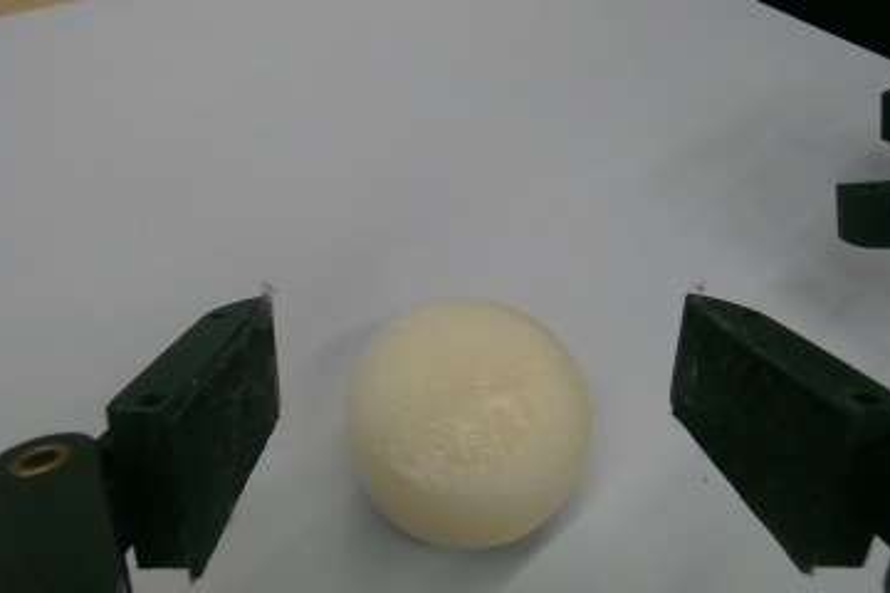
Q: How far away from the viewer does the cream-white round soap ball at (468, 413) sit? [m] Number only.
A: 0.14
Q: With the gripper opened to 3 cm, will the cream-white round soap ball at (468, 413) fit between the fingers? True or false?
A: False
